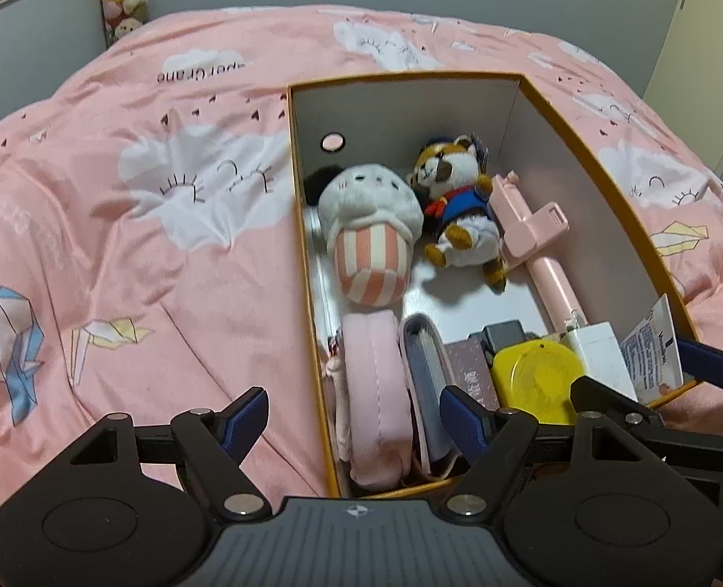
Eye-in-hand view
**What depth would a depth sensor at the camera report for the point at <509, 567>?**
about 1.7 in

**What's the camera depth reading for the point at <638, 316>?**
about 8.4 in

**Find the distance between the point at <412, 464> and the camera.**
about 6.0 in

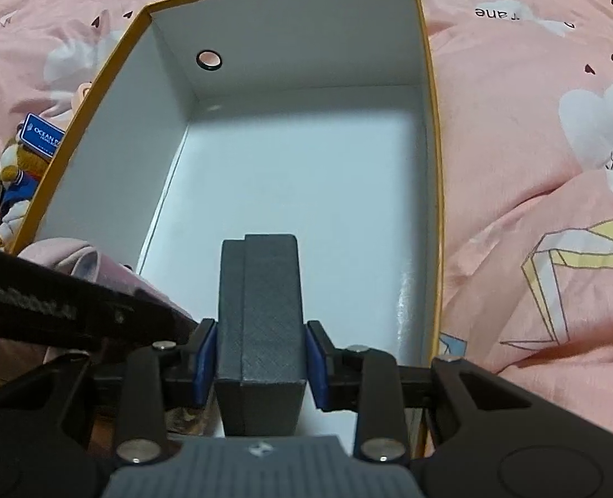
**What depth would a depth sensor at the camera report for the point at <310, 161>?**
about 12.5 in

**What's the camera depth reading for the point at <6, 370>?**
about 6.7 in

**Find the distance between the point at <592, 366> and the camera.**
about 6.0 in

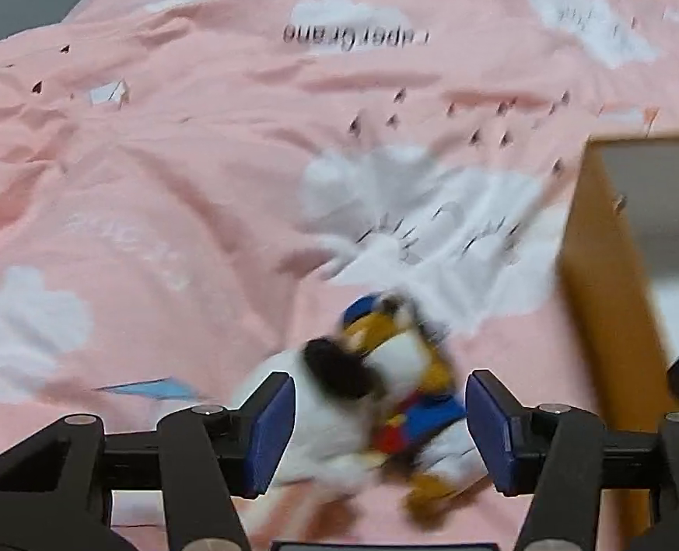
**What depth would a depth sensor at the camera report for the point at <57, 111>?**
about 19.5 in

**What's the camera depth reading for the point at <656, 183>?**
about 14.6 in

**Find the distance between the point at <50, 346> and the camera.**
about 10.0 in

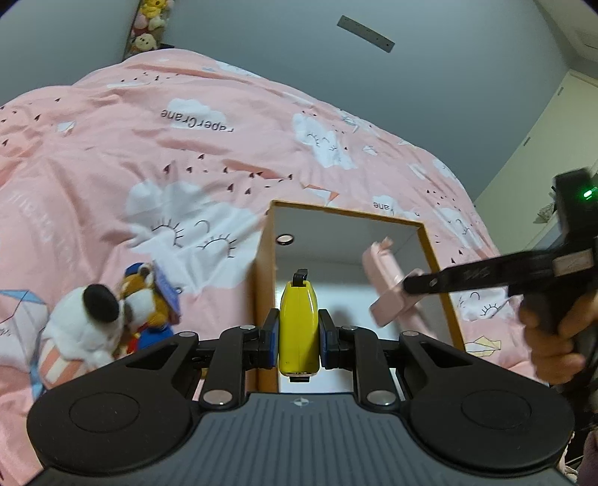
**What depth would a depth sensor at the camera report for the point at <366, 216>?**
about 14.0 in

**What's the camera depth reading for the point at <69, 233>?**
about 9.2 in

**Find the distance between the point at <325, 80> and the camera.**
about 69.7 in

